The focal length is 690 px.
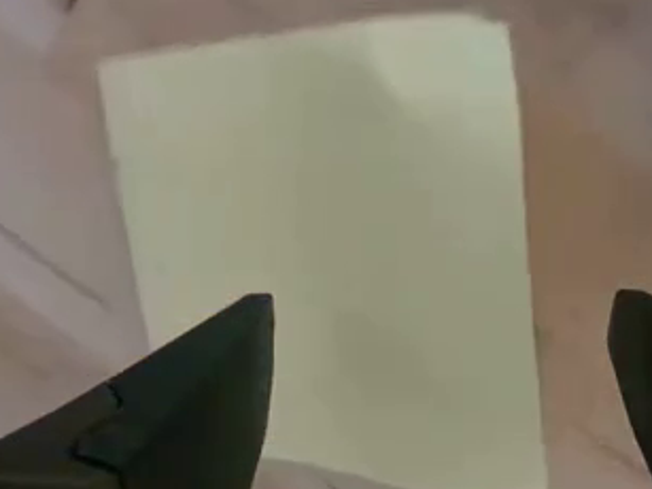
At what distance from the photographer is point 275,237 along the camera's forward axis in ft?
0.431

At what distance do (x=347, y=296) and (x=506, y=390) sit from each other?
3.5cm

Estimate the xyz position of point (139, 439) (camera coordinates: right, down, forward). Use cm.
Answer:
(-1.6, 1.7, 6.4)

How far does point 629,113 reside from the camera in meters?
0.110

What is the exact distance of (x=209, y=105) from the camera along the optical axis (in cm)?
12.7

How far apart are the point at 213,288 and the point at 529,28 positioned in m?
0.076

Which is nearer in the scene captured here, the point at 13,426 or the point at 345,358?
the point at 345,358

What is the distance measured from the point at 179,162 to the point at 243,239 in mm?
19

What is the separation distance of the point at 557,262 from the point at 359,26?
0.177 ft

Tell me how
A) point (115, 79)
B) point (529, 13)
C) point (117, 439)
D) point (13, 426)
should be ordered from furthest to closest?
1. point (13, 426)
2. point (115, 79)
3. point (529, 13)
4. point (117, 439)

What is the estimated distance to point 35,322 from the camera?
0.491 feet

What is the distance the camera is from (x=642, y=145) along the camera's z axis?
111mm

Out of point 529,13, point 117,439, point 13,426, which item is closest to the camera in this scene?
point 117,439

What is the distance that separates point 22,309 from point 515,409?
0.334ft

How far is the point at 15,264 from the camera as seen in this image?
0.147 metres

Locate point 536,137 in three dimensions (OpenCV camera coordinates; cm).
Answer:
(3.6, -1.8, 11.5)

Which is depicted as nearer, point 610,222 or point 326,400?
point 610,222

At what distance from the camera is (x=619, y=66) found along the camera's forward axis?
10.9cm

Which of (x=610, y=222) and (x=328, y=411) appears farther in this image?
(x=328, y=411)

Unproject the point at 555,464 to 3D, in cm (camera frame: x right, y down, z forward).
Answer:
(4.4, 4.2, 13.1)

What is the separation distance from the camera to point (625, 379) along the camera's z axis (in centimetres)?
10.0

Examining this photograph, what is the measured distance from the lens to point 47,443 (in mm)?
64
